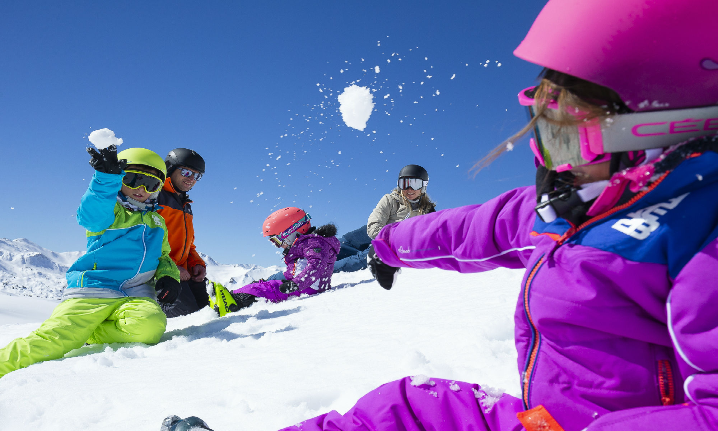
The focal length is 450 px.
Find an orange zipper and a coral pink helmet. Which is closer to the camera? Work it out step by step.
Orange zipper: pixel (532, 274), depth ≈ 68.8 cm
Coral pink helmet: pixel (286, 222), depth ≈ 265.0 cm
Comparison: 68.8 < 265.0
Answer: orange zipper
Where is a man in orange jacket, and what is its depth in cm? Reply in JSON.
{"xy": [183, 230], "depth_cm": 238.7}
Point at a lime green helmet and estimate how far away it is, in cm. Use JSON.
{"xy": [143, 158], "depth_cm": 181.2}
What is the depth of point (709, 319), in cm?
51.9
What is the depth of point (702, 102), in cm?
60.8
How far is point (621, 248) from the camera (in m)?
0.597
